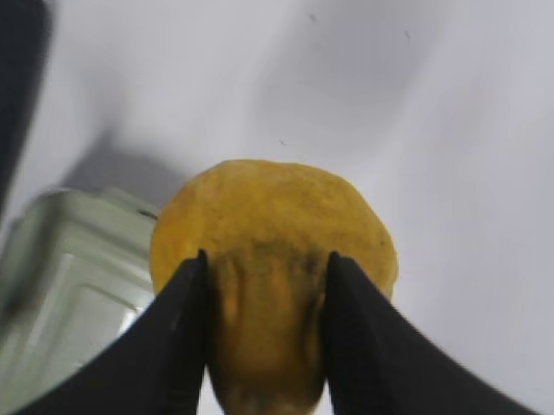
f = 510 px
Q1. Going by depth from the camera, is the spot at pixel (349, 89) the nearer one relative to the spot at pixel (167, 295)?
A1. no

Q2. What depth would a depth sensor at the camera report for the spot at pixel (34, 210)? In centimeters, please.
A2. ~26.8 centimetres

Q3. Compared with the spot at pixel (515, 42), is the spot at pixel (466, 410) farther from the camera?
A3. no

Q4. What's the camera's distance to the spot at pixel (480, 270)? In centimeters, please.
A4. ~28.5 centimetres

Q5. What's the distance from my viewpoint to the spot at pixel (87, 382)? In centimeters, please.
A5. ~7.3 centimetres

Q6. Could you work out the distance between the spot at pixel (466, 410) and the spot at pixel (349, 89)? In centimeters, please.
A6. ~22.1 centimetres

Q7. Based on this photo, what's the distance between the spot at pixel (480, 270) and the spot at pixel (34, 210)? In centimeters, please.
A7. ~24.1 centimetres

